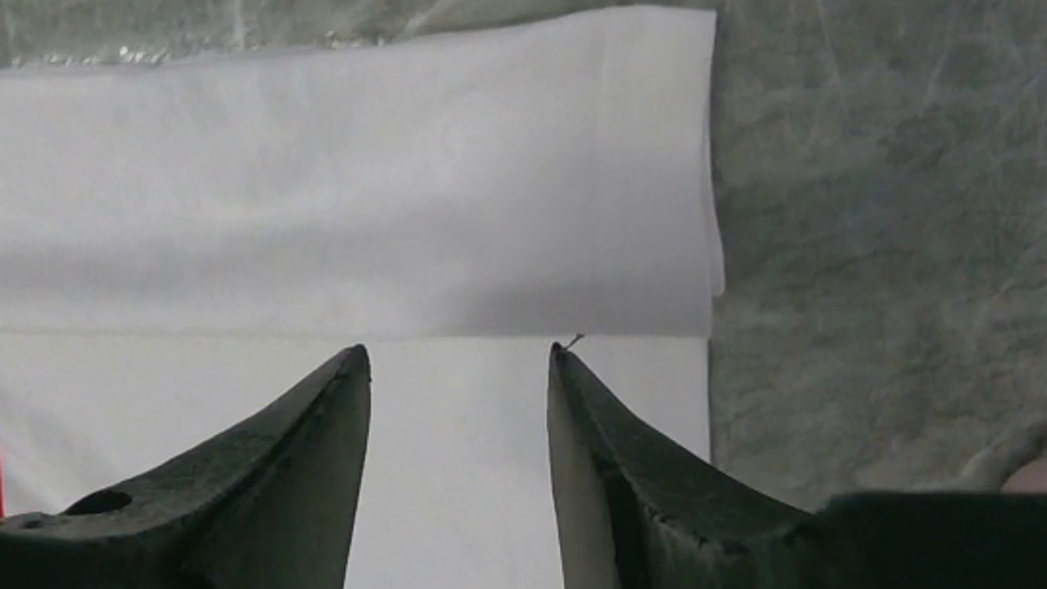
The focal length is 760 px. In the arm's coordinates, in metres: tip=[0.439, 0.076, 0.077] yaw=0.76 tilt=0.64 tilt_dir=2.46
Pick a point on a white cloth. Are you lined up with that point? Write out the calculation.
White cloth: at (101, 248)
Where the gripper would land if it went straight down: (487, 286)
Error right in the picture ≈ -0.110 m
Error up in the picture ≈ 0.009 m
Picture right, in the arm's axes = (cos(yaw), sin(yaw)) = (cos(0.76), sin(0.76)) = (0.725, 0.689)
Picture up, in the arm's axes = (-sin(yaw), cos(yaw)) = (-0.689, 0.725)
Move = error right × picture right + error up × picture up = -0.110 × (0.725, 0.689) + 0.009 × (-0.689, 0.725) = (-0.086, -0.069) m
Target = tip + move = (0.439, 0.076) + (-0.086, -0.069) = (0.353, 0.007) m
Distance to move = √((-0.086)² + (-0.069)²) = 0.110 m
Lined up (within 0.02 m)? 0.110 ≥ 0.02, so no
